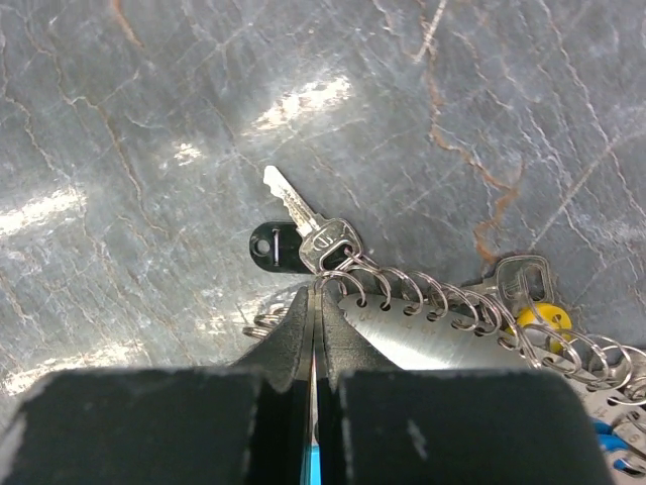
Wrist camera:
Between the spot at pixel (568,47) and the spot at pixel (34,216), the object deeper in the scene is the spot at pixel (34,216).
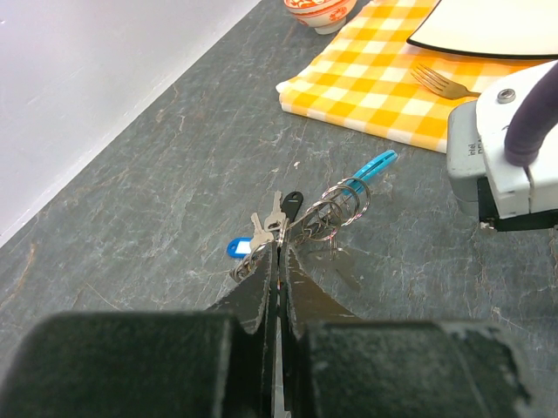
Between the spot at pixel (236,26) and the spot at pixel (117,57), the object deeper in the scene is the spot at pixel (236,26).
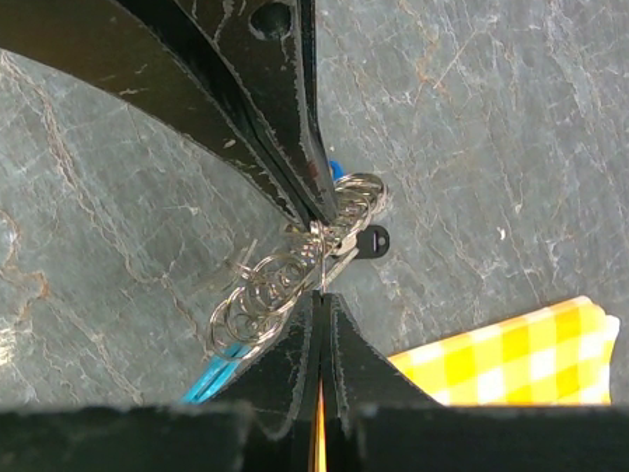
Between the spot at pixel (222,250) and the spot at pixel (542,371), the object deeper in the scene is the spot at pixel (542,371).
